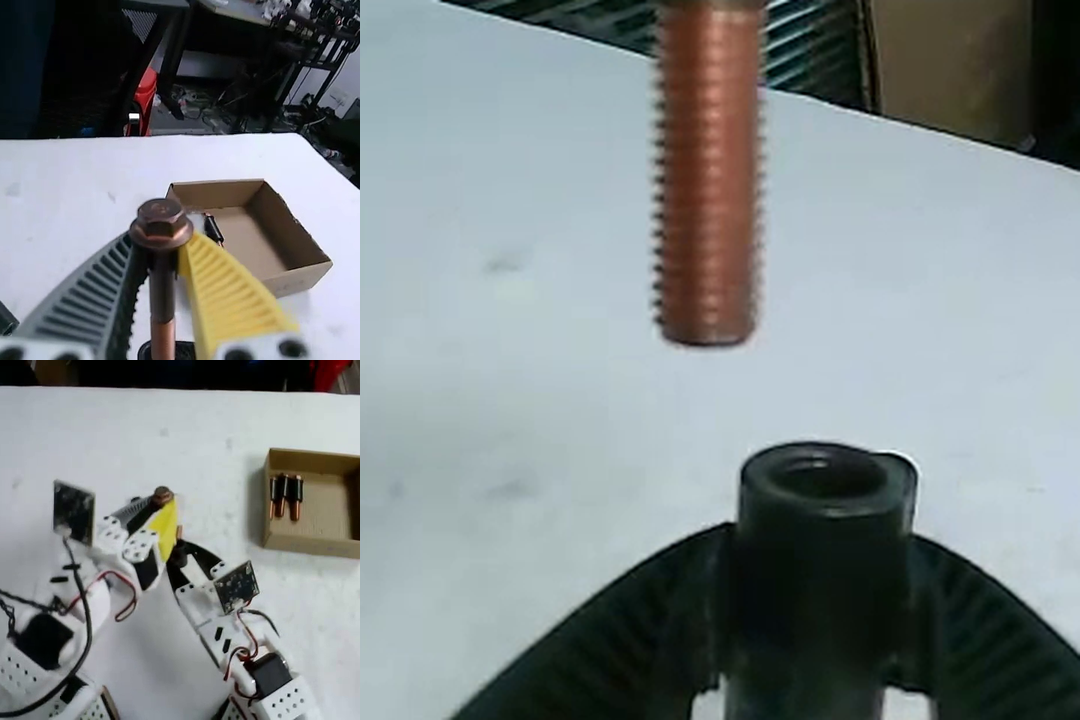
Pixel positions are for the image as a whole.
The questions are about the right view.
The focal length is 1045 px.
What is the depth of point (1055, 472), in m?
0.32
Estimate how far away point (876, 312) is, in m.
0.39
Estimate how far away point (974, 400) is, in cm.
34.5
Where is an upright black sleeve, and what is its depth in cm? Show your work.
Position in the image: (816, 614)
Edge pixels: (724, 609), (912, 627)
Size in pixels = √((912 − 724)² + (627 − 609)²) = 189 px
True size ≈ 2.2 cm
Distance = focal length × true size / size in pixels = 1045 × 2.2 / 189 = 12.2 cm
